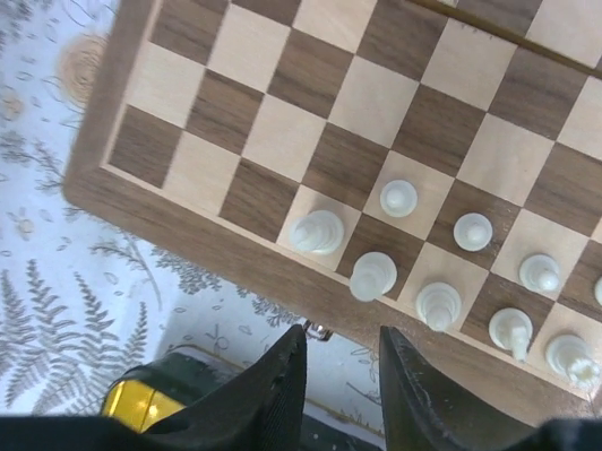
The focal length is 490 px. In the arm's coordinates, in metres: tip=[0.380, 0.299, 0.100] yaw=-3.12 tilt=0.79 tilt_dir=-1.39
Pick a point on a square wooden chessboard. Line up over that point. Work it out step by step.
Square wooden chessboard: pixel (273, 104)
Spot straight below the gripper: (371, 301)
Error right in the picture ≈ -0.044 m
Error up in the picture ≈ 0.089 m
Picture right, in the arm's axes = (cos(yaw), sin(yaw)) = (cos(-3.12), sin(-3.12)) = (-1.000, -0.022)
Picture up, in the arm's axes = (-sin(yaw), cos(yaw)) = (0.022, -1.000)
Move = error right × picture right + error up × picture up = -0.044 × (-1.000, -0.022) + 0.089 × (0.022, -1.000) = (0.046, -0.088) m
New position = tip + move = (0.380, 0.299) + (0.046, -0.088) = (0.426, 0.211) m
Distance to move = √(0.046² + (-0.088)²) = 0.099 m
Already lined up (within 0.02 m)? 0.099 ≥ 0.02, so no
